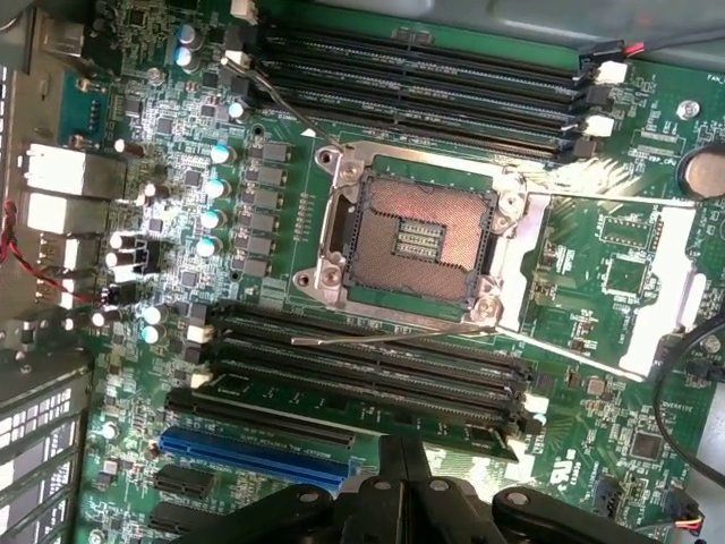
So how far is the spot at <437, 392> from the empty processor socket at pixel <410, 240> in cm? Format: JSON
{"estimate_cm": 7.1}
Range to the spot at <437, 392> in cm? Format: JSON
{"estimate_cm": 20.4}
How far does the spot at <154, 298> lie from the point of view of this shot in cm? Format: JSON
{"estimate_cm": 21.2}
Given 10 cm, is the empty processor socket at pixel <410, 240> nearer the camera than that? Format: JSON
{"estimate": false}
Say the depth of the spot at <615, 422>. In cm, please. Format: JSON
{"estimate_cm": 20.3}
